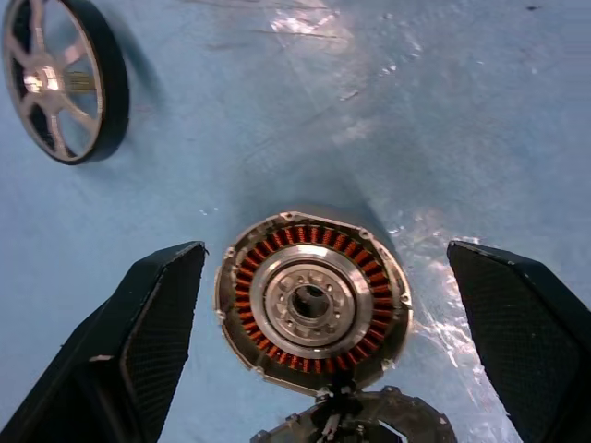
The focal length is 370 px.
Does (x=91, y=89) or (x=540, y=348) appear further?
(x=91, y=89)

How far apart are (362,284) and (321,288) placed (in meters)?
0.018

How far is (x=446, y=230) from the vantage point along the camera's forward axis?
17.4 cm

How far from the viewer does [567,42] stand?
141 mm

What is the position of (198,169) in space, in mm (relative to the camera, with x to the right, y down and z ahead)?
(-53, -30, 199)

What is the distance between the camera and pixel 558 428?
0.210 ft

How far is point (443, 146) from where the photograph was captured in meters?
0.164

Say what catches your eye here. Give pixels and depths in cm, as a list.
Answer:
- lid (355, 426): 13.0 cm

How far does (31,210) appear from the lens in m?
0.239

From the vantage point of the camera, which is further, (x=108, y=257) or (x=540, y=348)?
(x=108, y=257)

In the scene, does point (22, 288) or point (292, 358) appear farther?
point (22, 288)

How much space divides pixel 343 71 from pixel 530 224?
0.360 ft

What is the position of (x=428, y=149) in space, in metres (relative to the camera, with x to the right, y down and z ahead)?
(0.061, -0.034, 0.166)

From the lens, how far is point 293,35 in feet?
0.545

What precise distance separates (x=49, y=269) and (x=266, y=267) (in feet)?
0.572

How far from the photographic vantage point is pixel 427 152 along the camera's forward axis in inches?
6.55

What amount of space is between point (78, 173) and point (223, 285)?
4.80 inches

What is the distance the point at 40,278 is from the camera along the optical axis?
253mm
